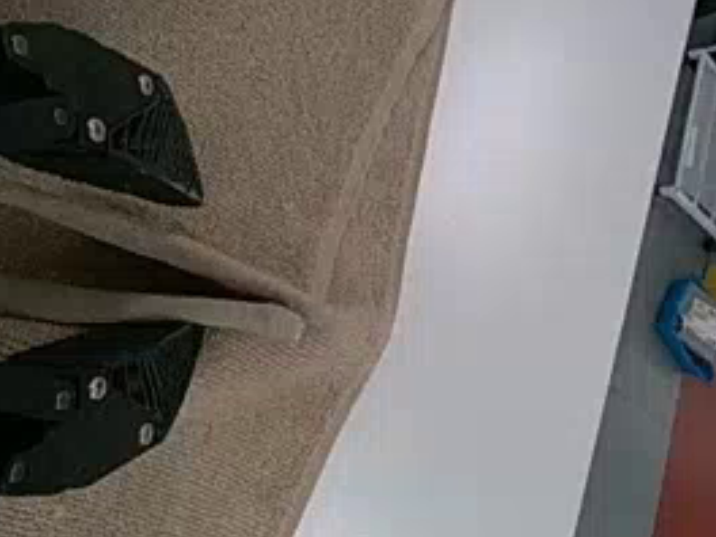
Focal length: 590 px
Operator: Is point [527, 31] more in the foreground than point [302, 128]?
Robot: No
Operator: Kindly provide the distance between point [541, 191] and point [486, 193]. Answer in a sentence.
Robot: The straight-line distance between point [541, 191] and point [486, 193] is 43 mm.
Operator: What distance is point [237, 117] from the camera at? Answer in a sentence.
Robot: As far as I can tell, point [237, 117] is 224 mm from the camera.
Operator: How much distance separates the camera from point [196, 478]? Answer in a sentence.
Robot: In this image, the depth of point [196, 478] is roughly 218 mm.
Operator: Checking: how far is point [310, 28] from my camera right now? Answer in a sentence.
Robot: Looking through the camera, point [310, 28] is about 240 mm away.
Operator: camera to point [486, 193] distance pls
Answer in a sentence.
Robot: Point [486, 193] sits 308 mm from the camera.
